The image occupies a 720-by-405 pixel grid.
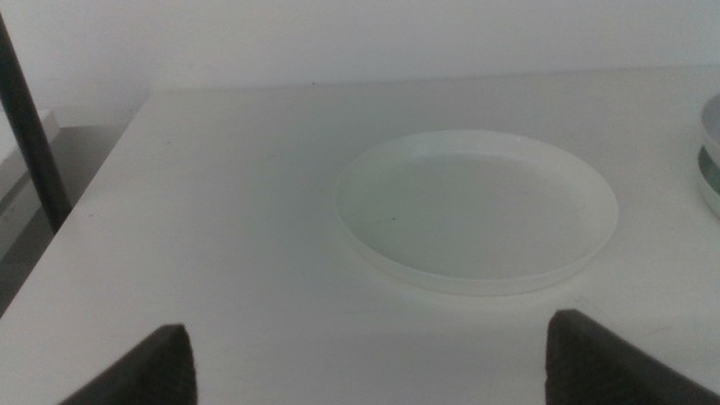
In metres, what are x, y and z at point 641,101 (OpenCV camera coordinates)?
(0.269, -0.097, 0.557)

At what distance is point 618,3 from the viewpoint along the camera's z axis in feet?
1.933

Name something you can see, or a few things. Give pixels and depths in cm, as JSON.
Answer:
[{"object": "white bowl", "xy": [478, 211], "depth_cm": 40.6}, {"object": "dark pole", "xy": [12, 102], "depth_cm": 40.5}]

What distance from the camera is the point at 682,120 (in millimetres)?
517

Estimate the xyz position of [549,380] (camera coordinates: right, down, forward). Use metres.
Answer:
(0.038, 0.036, 0.116)

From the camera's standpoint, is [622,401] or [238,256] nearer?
[622,401]

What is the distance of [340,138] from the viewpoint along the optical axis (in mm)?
520

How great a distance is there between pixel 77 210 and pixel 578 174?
14.61 inches

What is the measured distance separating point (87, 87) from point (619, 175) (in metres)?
0.532

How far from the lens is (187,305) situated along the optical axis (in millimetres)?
339

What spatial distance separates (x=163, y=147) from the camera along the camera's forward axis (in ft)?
1.705

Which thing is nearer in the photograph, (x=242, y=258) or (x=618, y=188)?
(x=242, y=258)

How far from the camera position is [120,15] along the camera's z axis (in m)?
0.585

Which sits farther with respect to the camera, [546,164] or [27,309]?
[546,164]

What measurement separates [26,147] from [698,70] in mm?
640

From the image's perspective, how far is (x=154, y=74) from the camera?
621 mm

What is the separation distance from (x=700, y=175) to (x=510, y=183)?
0.130 metres

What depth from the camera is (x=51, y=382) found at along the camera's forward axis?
0.295 m
